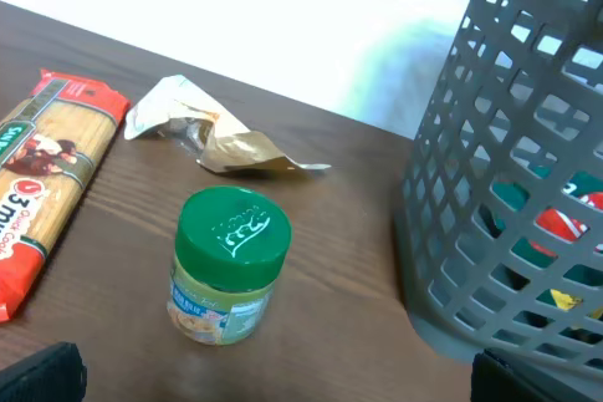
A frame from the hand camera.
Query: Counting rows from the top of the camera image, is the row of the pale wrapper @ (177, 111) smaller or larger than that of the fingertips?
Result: smaller
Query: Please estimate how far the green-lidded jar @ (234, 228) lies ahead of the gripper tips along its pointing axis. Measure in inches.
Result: 5.2
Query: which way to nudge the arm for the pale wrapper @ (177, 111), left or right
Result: left
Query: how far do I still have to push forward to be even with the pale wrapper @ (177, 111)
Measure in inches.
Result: 13.5
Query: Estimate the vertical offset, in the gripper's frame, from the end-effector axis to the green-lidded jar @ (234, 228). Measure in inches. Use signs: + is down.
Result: 1.2
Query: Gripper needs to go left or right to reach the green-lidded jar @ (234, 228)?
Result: left
